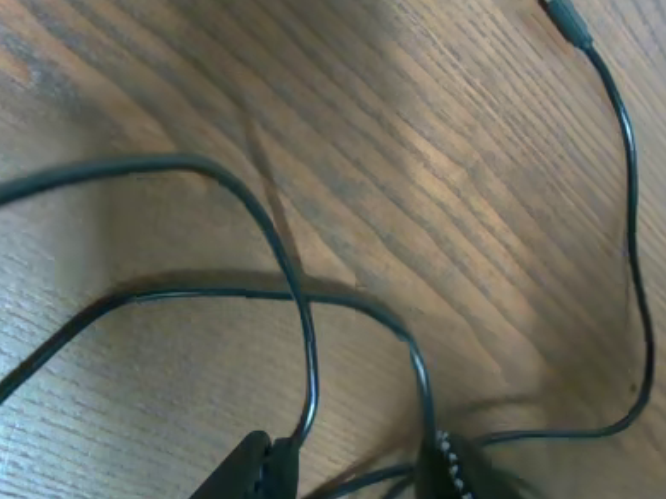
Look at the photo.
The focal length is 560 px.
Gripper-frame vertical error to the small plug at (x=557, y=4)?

Up by 69mm.

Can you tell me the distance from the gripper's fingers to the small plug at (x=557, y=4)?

245mm.

